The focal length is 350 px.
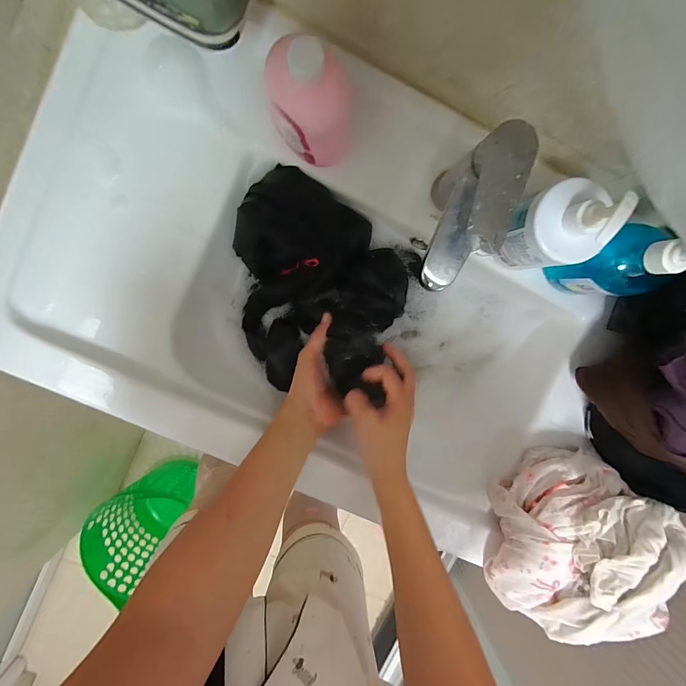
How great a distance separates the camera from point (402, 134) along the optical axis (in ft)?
1.328

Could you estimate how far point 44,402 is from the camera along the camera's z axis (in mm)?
586

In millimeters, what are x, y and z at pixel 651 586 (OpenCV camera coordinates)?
(314, 248, 354)

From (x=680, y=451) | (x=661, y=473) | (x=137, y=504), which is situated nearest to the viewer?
(x=680, y=451)

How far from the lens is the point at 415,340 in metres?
0.524

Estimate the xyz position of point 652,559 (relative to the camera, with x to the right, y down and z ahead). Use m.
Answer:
(0.318, 0.223, 0.357)

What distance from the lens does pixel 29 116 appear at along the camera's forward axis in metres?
0.365

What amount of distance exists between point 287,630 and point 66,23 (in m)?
0.691

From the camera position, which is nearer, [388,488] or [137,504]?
[388,488]

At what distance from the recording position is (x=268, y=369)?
0.473m

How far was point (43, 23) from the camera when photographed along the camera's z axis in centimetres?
34.1

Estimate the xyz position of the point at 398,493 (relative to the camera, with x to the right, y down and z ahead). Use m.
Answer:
(0.056, 0.153, 0.352)

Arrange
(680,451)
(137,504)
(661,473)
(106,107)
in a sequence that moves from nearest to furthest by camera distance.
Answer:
1. (680,451)
2. (106,107)
3. (661,473)
4. (137,504)

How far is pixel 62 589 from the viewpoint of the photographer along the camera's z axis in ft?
3.819

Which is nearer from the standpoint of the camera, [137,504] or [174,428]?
[174,428]

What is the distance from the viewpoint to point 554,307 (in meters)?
0.478

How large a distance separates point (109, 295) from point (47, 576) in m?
1.276

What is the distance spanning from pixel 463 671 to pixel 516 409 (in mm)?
306

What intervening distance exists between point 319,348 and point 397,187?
225 millimetres

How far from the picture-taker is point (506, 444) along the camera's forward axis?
1.597 feet

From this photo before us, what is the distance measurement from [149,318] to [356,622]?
494 mm

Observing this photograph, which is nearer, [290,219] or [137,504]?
[290,219]

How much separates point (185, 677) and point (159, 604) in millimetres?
54
